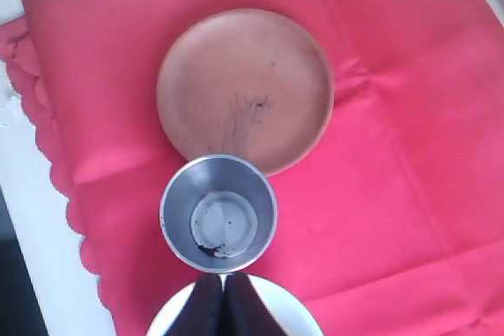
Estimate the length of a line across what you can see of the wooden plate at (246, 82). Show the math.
True size: about 14.9 cm
Opposite edges: (160, 73), (332, 104)
Size in the image = sqrt((332 - 160)^2 + (104 - 73)^2) = 175 px
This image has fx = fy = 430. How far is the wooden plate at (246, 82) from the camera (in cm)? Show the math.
Depth = focal length * true size / size in the image = 430 * 14.9 / 175 = 36.6 cm
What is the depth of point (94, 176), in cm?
37.6
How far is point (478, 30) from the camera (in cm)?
37.4
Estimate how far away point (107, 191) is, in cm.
37.2
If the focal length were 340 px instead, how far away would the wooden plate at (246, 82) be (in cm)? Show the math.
Depth = focal length * true size / size in the image = 340 * 14.9 / 175 = 28.9 cm
